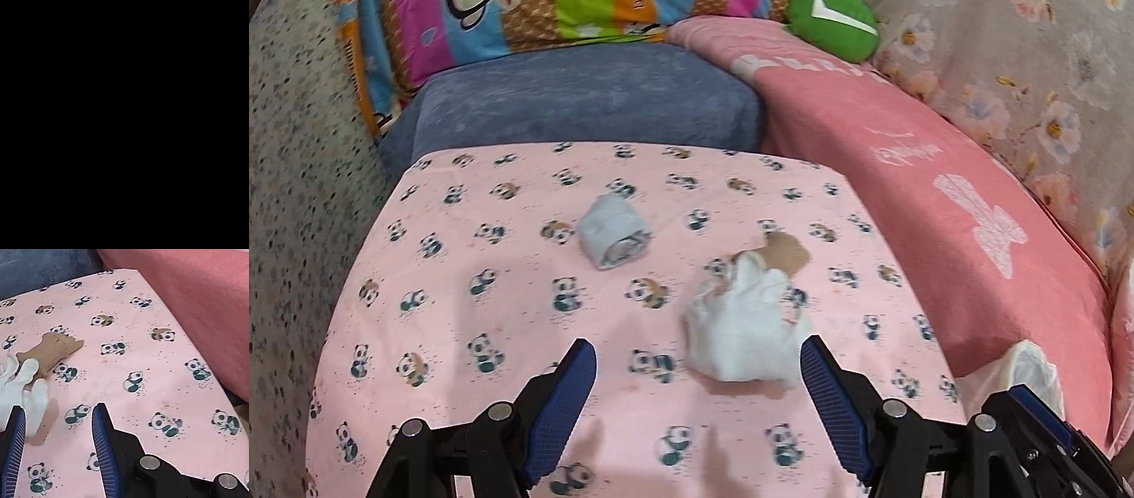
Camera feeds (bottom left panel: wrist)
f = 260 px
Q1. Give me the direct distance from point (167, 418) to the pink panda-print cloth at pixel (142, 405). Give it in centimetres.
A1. About 3.5 centimetres, straight-line.

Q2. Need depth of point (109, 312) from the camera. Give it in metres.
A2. It's roughly 0.426 metres from the lens.

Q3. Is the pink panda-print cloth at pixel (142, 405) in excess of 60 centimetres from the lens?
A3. nope

